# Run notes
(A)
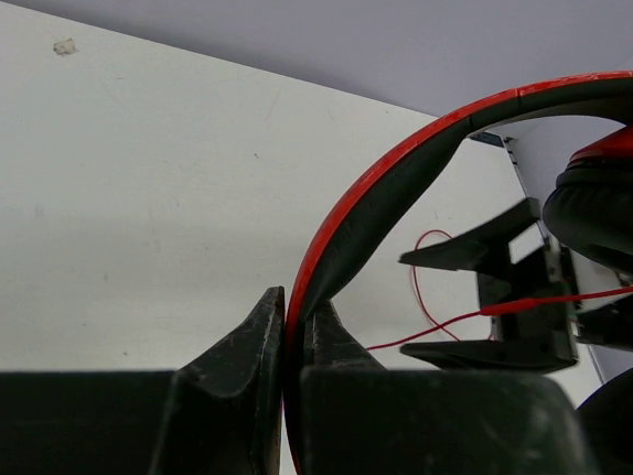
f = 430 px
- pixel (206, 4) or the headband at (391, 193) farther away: Pixel (206, 4).
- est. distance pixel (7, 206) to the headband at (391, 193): 45.0 centimeters.
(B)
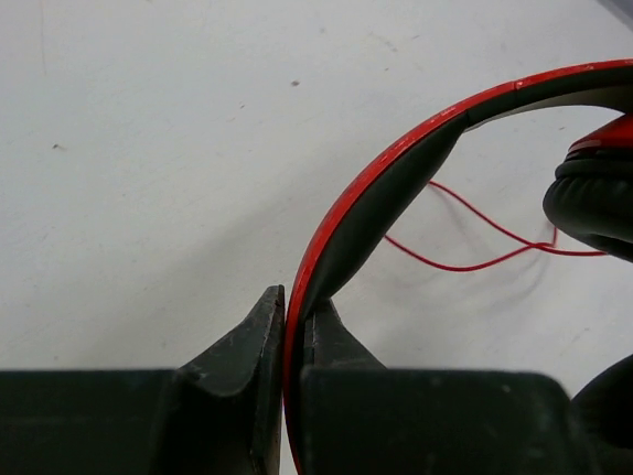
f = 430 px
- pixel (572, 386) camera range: 33.5 centimeters.
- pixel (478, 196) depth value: 38.7 centimeters.
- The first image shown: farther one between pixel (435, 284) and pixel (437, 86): Pixel (437, 86).
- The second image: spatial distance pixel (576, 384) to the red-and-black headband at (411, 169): 31.1 centimeters.
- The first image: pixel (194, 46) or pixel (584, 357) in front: Pixel (194, 46).
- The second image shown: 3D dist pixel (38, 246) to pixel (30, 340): 6.8 centimeters.
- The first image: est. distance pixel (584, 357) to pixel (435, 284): 33.4 centimeters.
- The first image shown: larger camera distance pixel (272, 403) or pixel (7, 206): Pixel (7, 206).
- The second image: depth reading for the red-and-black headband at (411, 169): 12.0 centimeters.
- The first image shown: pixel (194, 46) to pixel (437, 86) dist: 43.0 centimeters.
